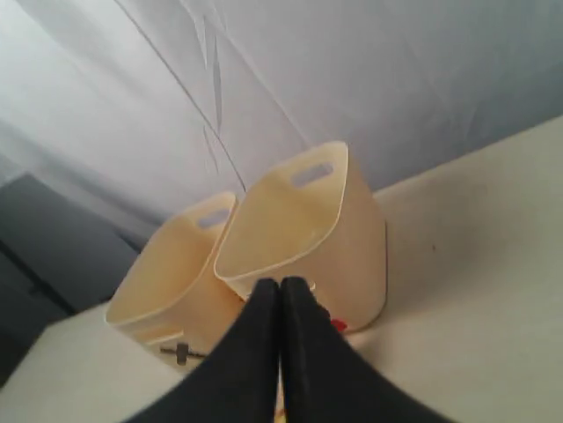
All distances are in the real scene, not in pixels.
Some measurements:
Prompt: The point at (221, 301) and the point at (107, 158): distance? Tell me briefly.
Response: Straight line: 53.8 cm.

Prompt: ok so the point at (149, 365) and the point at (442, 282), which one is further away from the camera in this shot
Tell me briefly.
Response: The point at (149, 365) lies farther out.

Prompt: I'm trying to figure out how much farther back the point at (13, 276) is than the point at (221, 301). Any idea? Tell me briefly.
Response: 59.3 cm.

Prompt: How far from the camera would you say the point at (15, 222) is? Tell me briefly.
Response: Somewhere near 123.1 cm.

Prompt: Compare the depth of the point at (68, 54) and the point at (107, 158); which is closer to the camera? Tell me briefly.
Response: The point at (68, 54) sits closer.

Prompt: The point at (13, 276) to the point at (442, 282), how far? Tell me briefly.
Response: My estimate is 110.2 cm.

